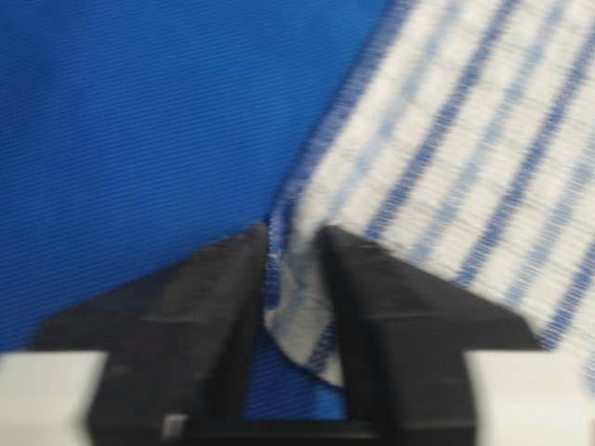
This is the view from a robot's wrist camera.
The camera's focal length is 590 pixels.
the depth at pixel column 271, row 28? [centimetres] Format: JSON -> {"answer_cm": 17.8}
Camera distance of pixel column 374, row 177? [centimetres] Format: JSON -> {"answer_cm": 17.0}
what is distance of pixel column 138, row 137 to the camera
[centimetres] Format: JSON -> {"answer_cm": 17.3}
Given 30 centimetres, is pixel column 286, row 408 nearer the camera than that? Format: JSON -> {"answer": true}
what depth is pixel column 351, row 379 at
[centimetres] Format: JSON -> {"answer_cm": 12.8}
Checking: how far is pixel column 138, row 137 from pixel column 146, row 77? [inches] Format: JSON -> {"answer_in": 0.7}
